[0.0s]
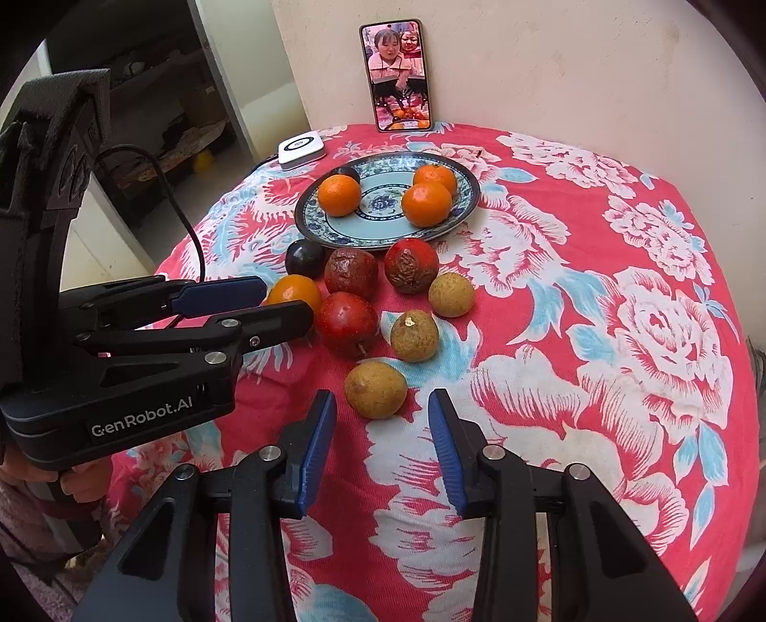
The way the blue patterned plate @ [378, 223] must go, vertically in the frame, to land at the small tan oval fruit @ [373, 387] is down.
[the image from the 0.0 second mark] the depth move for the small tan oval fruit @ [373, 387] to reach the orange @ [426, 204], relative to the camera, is farther
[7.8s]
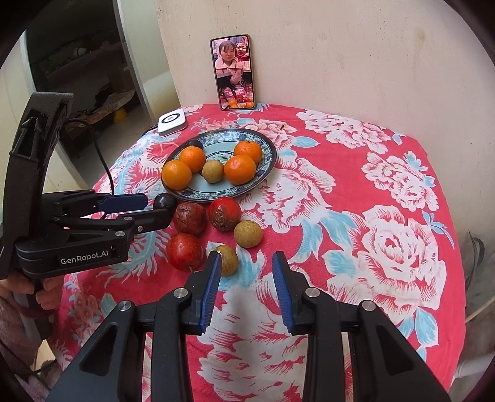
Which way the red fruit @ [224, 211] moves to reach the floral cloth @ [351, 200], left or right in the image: right.
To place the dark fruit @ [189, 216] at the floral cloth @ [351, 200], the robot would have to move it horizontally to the right in the image.
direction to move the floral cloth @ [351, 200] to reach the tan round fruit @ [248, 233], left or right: left
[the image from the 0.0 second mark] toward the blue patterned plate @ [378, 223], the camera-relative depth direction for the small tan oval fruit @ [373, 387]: farther
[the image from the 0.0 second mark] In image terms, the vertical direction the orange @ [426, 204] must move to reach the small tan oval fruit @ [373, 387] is down.
